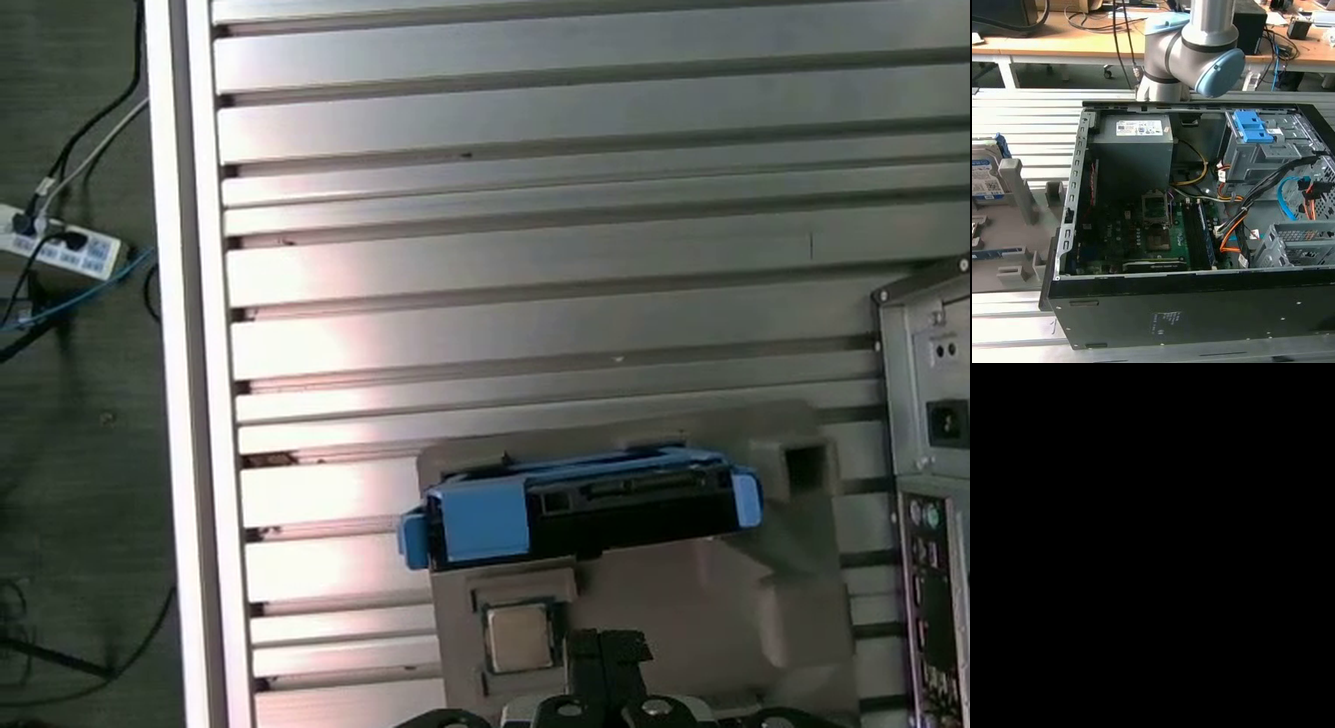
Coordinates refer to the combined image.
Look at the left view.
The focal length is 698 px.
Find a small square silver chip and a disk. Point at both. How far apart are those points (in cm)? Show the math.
Small square silver chip: at (512, 636), depth: about 35.2 cm
Disk: at (578, 511), depth: about 22.2 cm
Difference across the image: about 9.0 cm
Depth difference = 35.2 - 22.2 = 13.0 cm
Distance = sqrt(difference across the image^2 + depth difference^2) = sqrt(9.0^2 + 13.0^2) = 15.8 cm
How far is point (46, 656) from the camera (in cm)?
111.6
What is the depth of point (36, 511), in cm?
117.9
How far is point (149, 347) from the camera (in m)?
1.200
